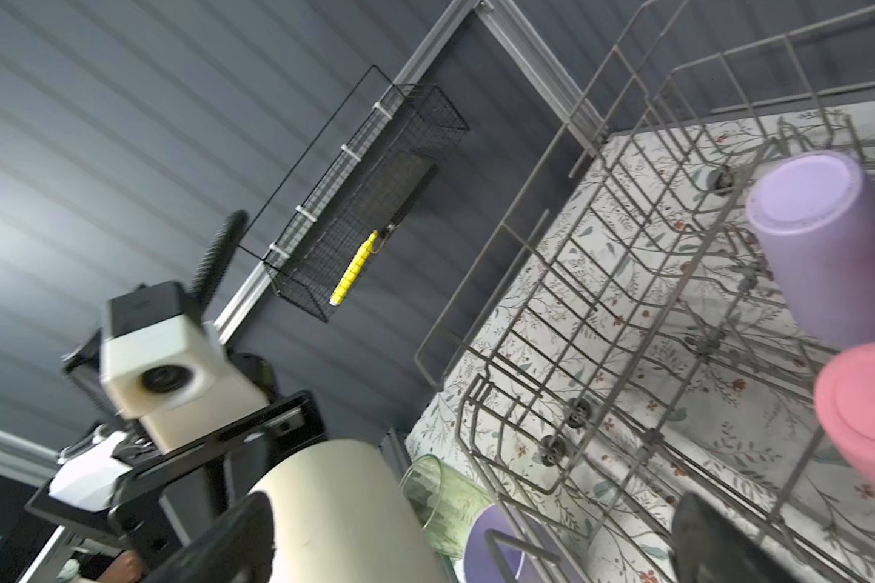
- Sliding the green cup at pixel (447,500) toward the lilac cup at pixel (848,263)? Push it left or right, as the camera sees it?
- right
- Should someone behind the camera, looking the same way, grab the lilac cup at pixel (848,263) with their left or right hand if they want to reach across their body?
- left
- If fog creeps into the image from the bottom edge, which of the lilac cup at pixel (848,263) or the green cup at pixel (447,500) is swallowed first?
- the green cup
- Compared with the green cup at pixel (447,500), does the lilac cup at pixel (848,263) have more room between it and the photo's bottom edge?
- yes
